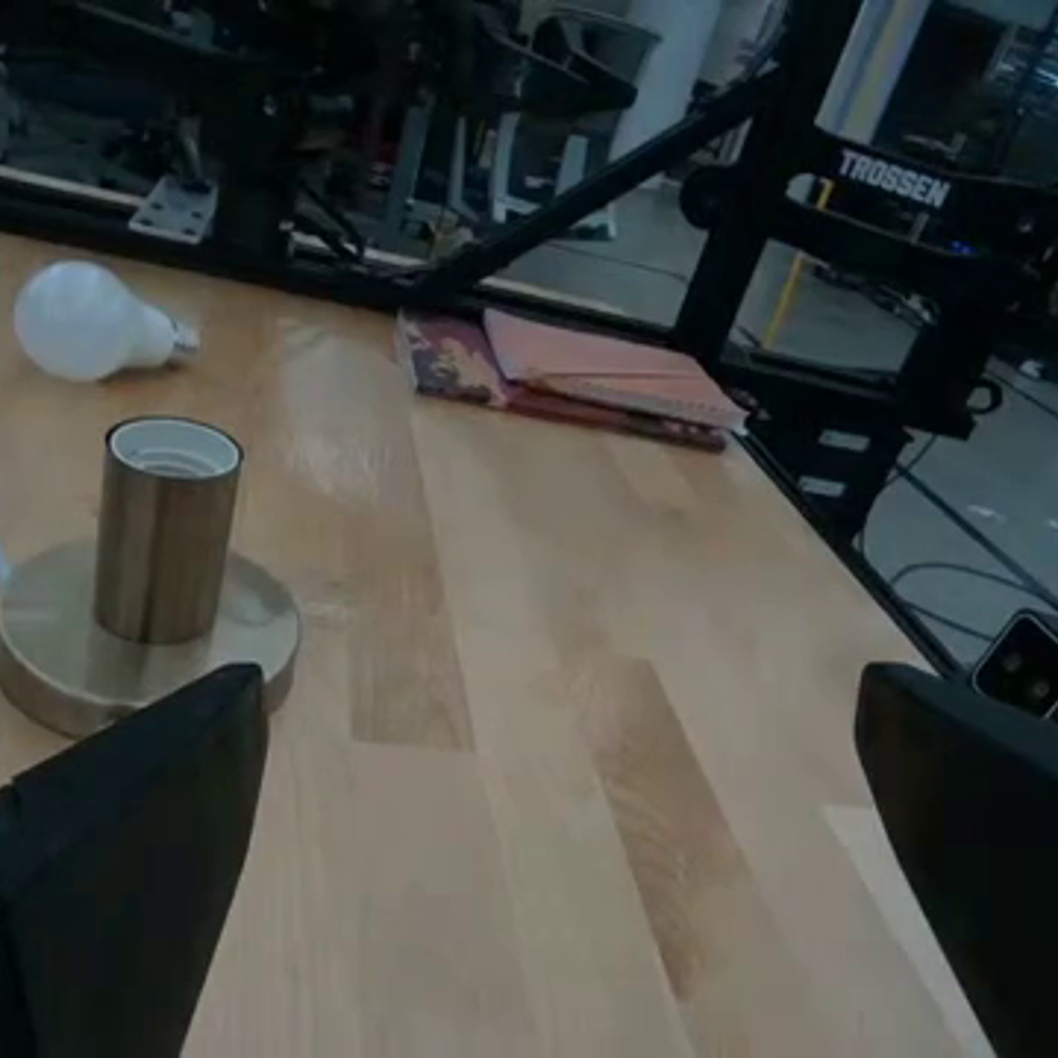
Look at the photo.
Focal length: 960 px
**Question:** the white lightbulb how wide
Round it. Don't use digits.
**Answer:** three inches

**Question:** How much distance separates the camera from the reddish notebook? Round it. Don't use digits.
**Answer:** twenty-five inches

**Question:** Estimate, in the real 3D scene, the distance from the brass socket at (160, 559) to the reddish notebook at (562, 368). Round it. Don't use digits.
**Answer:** sixteen inches

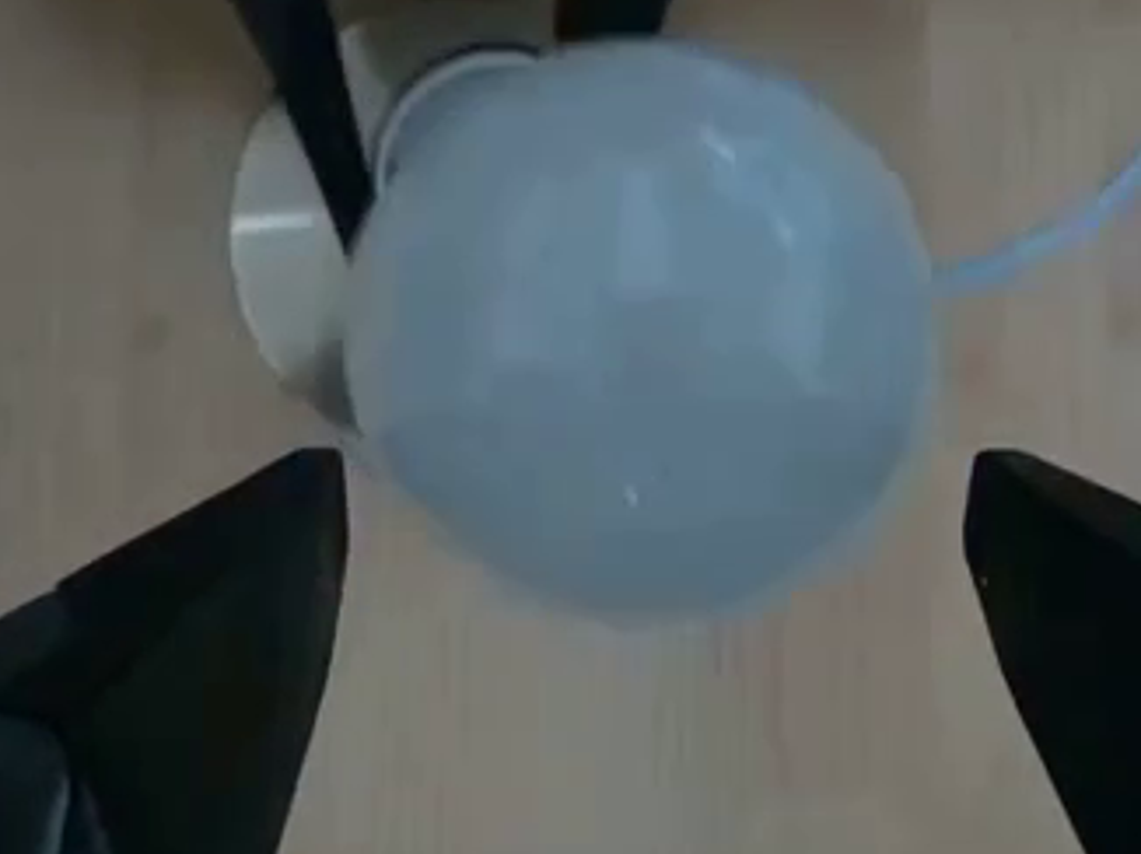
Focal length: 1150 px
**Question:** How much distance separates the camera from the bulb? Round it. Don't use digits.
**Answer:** four inches

